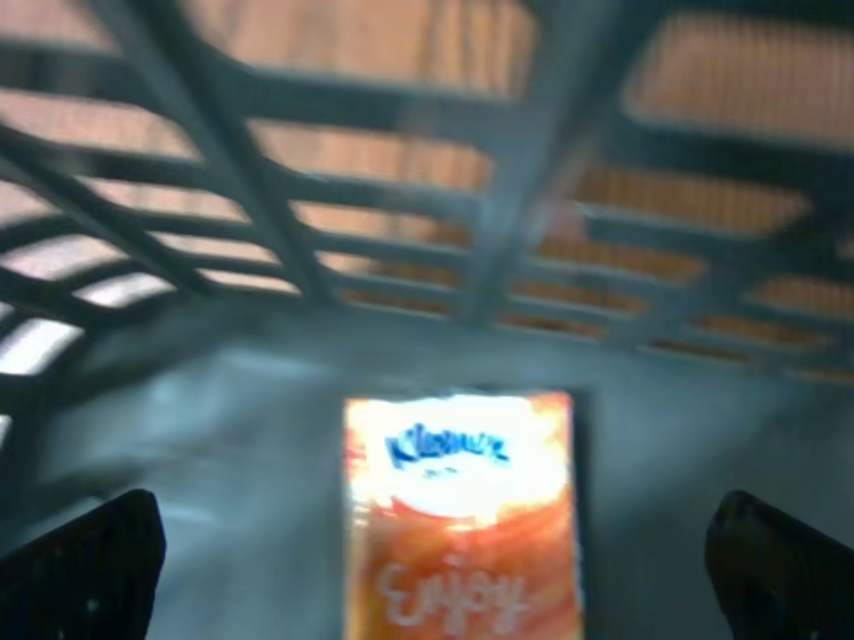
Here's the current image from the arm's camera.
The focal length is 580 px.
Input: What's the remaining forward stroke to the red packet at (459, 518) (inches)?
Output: Approximately 0.9 in.
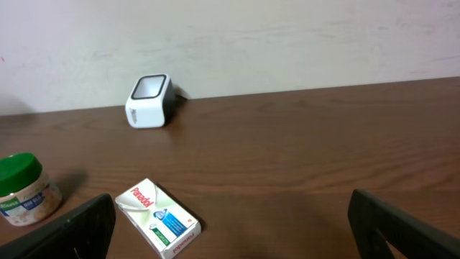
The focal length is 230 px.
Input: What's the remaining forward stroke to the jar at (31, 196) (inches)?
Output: Approximately 6.5 in.
